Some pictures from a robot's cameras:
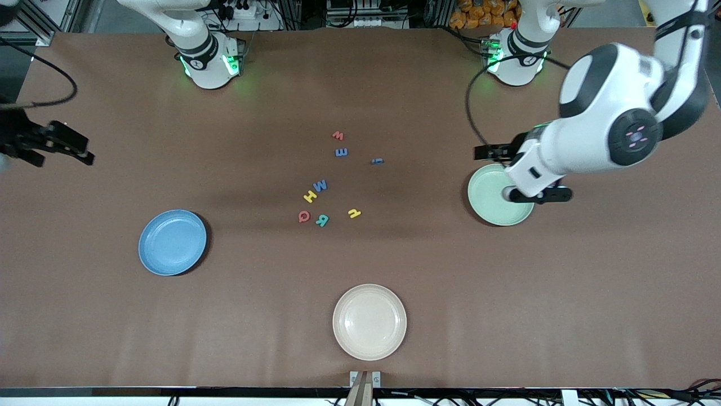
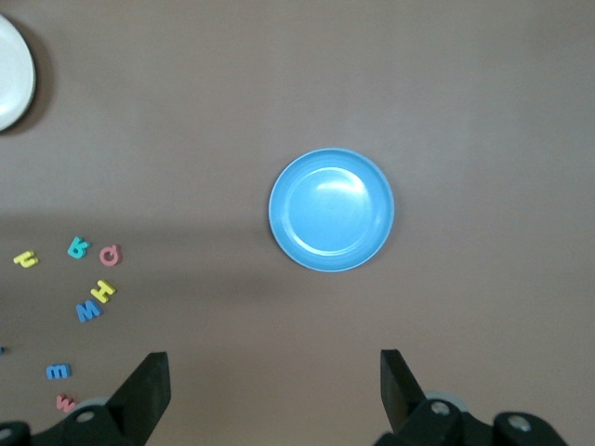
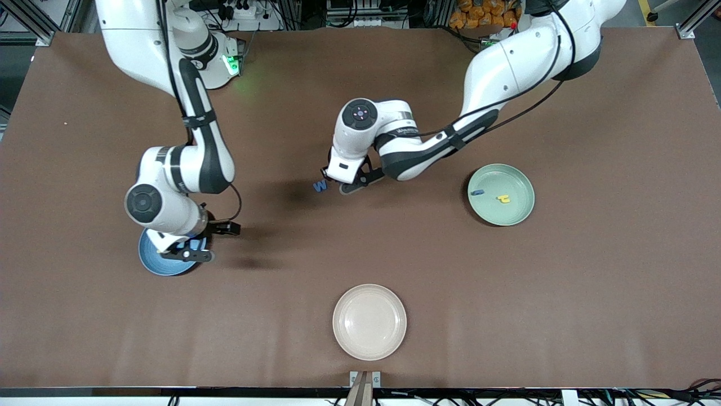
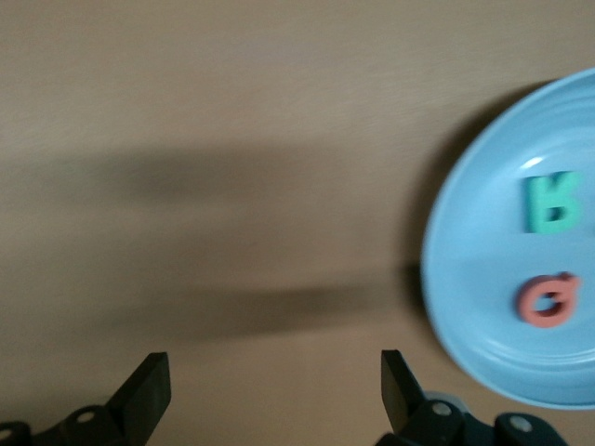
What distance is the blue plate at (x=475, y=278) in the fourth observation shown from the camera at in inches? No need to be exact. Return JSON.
{"answer_in": 9}
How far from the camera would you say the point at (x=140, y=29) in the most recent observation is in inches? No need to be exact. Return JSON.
{"answer_in": 8}
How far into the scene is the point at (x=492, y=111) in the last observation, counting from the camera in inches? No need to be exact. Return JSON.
{"answer_in": 8}
